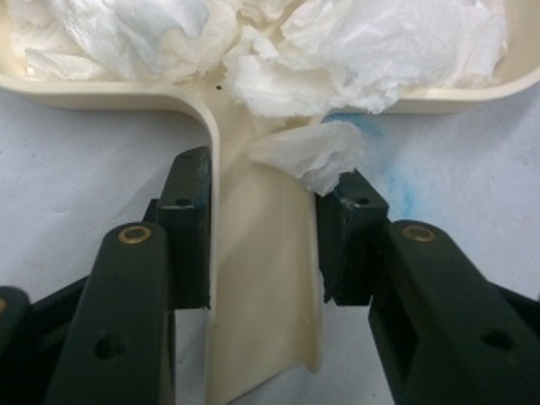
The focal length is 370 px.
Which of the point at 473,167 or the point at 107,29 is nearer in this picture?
the point at 107,29

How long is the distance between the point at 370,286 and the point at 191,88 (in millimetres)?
62

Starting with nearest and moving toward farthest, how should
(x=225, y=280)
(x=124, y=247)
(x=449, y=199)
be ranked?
1. (x=124, y=247)
2. (x=225, y=280)
3. (x=449, y=199)

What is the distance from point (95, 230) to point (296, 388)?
0.072 m

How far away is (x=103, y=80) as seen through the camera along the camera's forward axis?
8.5cm

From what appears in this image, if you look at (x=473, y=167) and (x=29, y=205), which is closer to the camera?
(x=29, y=205)

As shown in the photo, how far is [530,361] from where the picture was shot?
0.151 ft

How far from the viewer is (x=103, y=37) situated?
80mm

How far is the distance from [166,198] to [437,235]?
5.1 cm

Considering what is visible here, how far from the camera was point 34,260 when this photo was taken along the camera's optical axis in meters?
0.096

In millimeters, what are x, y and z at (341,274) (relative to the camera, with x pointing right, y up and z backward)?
(14, -15, -76)

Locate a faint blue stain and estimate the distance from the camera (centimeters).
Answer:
[395,184], 11.4 centimeters

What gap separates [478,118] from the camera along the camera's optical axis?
4.73 inches

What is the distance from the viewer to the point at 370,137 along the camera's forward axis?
115mm

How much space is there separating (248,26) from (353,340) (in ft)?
0.291

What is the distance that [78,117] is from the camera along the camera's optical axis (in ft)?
0.336

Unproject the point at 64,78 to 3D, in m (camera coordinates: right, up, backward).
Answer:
(-0.050, 0.031, -0.085)

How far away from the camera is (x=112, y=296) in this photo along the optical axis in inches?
2.01
